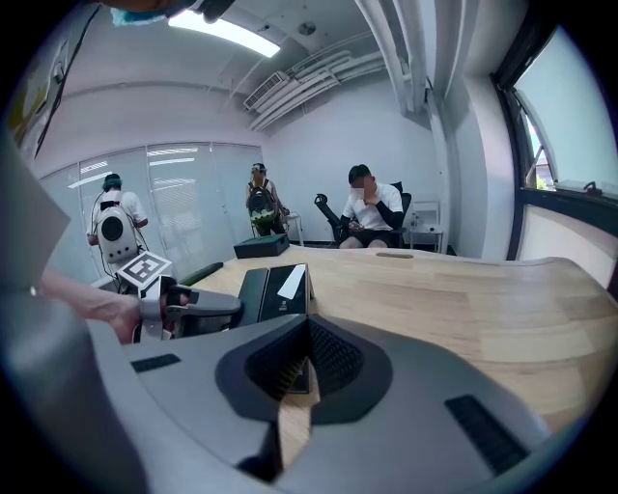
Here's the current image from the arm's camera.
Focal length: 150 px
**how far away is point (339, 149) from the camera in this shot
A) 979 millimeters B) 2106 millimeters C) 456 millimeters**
B

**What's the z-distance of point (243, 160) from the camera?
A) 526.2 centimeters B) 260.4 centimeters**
B

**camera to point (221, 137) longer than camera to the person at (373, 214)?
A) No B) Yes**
B

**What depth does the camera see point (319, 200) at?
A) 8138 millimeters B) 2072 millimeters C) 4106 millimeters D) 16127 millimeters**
B

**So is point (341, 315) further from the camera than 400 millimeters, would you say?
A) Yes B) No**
B

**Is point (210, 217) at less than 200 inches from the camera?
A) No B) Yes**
B

